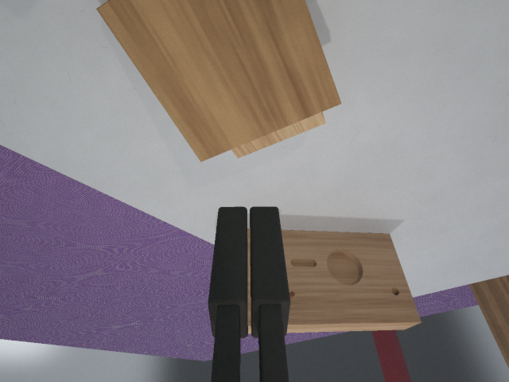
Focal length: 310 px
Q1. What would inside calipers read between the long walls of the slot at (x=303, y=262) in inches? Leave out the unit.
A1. 0.4

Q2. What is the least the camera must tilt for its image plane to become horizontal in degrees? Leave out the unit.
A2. 54

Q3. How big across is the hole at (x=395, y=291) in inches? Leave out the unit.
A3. 0.4

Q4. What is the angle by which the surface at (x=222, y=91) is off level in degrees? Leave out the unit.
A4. 19

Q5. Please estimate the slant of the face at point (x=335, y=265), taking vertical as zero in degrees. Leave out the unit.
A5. 0

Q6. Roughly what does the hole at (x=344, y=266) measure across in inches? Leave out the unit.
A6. 1.8

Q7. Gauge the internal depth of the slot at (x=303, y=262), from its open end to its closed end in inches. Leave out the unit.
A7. 0.3

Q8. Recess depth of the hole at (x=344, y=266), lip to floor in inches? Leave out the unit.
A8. 0.4

